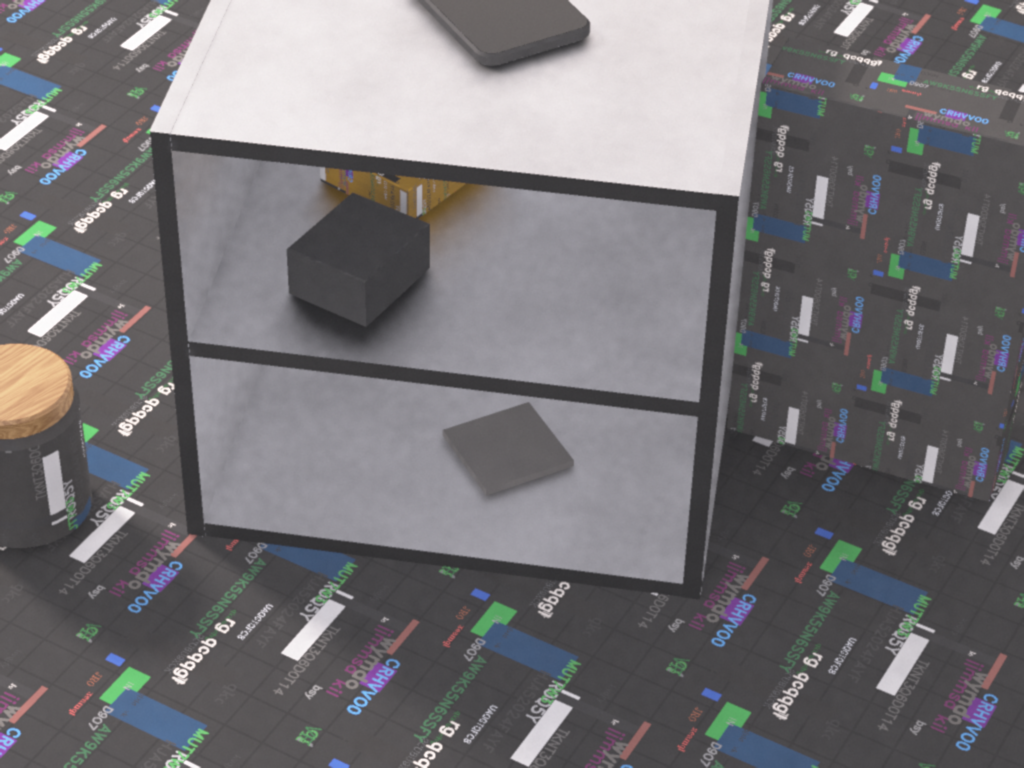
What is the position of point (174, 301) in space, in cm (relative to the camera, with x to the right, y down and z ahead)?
(-19.4, -4.7, 143.4)

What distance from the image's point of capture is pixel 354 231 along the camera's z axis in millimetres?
1477

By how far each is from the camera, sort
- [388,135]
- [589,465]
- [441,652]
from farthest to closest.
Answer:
[589,465]
[441,652]
[388,135]

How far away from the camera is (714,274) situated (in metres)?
1.36

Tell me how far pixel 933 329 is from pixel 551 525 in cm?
26.4

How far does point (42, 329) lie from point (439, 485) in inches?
12.57

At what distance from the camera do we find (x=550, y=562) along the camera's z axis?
5.016 ft

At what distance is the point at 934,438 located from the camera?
1.58 meters

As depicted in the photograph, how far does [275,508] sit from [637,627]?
0.24 meters

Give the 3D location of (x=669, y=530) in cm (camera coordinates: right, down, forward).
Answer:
(9.8, 9.1, 155.2)

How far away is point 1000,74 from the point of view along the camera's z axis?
196.2 centimetres

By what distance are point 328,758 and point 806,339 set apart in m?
0.40

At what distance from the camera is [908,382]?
1.56 meters

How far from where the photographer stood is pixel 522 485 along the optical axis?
5.185 feet

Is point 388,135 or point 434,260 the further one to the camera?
point 434,260

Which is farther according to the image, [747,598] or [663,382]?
[747,598]

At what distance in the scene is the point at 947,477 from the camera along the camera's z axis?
1.59 m

